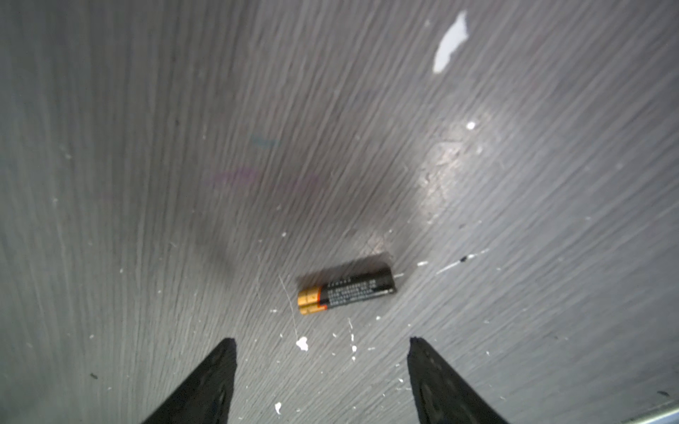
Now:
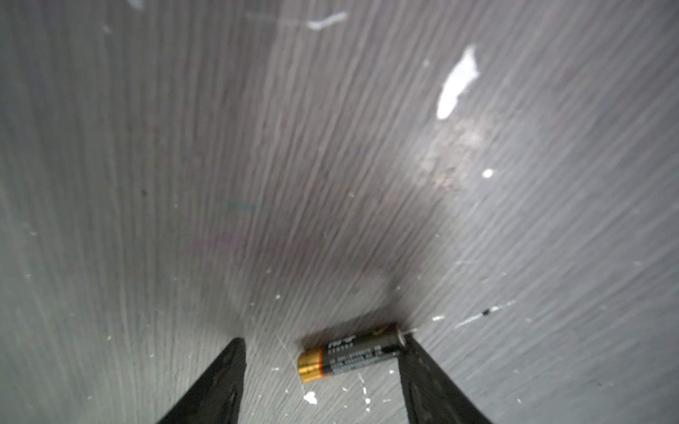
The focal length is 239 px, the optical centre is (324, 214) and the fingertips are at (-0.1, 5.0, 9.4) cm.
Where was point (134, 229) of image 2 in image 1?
[162, 158]
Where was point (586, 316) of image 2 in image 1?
[546, 267]
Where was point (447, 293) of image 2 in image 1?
[431, 238]
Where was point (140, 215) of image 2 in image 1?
[170, 144]
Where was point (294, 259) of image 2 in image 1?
[302, 197]
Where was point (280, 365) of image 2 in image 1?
[278, 306]
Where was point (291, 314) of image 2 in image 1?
[294, 253]
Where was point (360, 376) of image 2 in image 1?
[349, 321]
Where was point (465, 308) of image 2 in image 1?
[445, 255]
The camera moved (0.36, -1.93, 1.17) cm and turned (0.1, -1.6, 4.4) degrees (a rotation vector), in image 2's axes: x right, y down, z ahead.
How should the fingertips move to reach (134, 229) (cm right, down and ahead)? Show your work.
Same point in image 1: (162, 158)
Lens distortion: small, but non-square pixels can throw off triangulation
Depth ≈ 7.7 cm
Right of the camera = (x - centre x) * depth / focal length = (134 - 324) * 7.7 / 239 = -6.1 cm
Down from the camera = (y - centre y) * depth / focal length = (229 - 214) * 7.7 / 239 = 0.5 cm
From the fingertips = (right, down, depth) - fingertips = (-6.1, 0.5, 7.7) - (-0.1, 5.0, 9.4) = (-6.0, -4.5, -1.7) cm
Would closing now pinch that exact spot? no
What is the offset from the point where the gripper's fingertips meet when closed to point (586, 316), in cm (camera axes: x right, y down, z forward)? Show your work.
Same point in image 1: (546, 267)
Lens distortion: small
With the camera's turn undone = (546, 267) rotated by (-0.1, 1.6, -4.4) degrees = (562, 251)
Disparity in y = 251 - 316 = -65 px
Pixels from centre = 251 - 214 = 37 px
Depth = (focal length * move down - pixels from centre * move ahead) / disparity = (239 * (-1.93) - 37 * 1.17) / (-65) = (-461.27 - 43.29) / (-65) = -504.56 / (-65) = 7.8 cm
Right of the camera ≈ 8.7 cm
Down from the camera ≈ 3.1 cm
From the fingertips = (right, down, depth) - fingertips = (8.7, 3.1, 7.8) - (-0.1, 5.0, 9.4) = (8.8, -1.9, -1.6) cm
Would closing now pinch that exact spot? no
